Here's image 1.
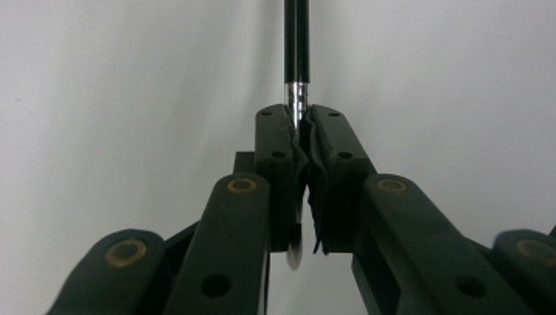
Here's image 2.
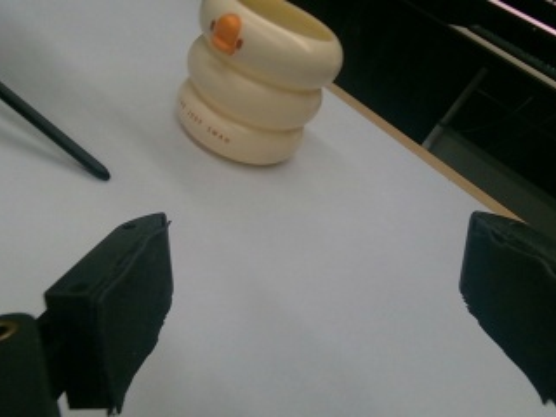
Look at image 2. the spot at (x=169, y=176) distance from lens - 0.24 metres
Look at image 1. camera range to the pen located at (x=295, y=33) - 0.09 metres
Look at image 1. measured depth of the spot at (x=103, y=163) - 0.14 metres
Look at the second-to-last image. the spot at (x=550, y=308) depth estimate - 0.05 metres
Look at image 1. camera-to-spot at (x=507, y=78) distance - 0.13 metres
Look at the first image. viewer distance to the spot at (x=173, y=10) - 0.12 metres
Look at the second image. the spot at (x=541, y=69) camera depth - 1.27 metres
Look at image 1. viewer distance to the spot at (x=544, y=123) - 0.13 metres
